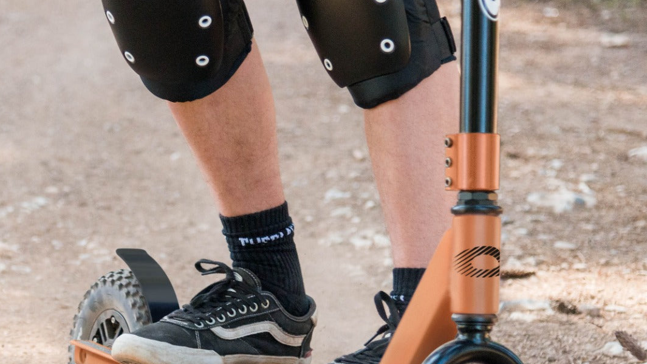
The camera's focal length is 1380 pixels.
- Can I get the width of the black sock at x=268, y=253? Reply in plain English.
- Roughly 0.3 feet.
- Tell me how far into the scene the black sneaker at x=222, y=332 sits, measured from the camera. Reply in plain English.
- About 6.1 feet.
- In the actual world, the black sneaker at x=222, y=332 is how far from the shoelace at x=221, y=298? Reply in plain English.
- I'd say 0.2 feet.
- Where along the depth axis is the black sock at x=268, y=253, counting from the camera? Reply in plain English.
- About 6.3 feet.
- How far from the orange clamp at x=472, y=161 is the black sock at x=268, y=253? Reply in plain English.
- It's about 1.6 feet.
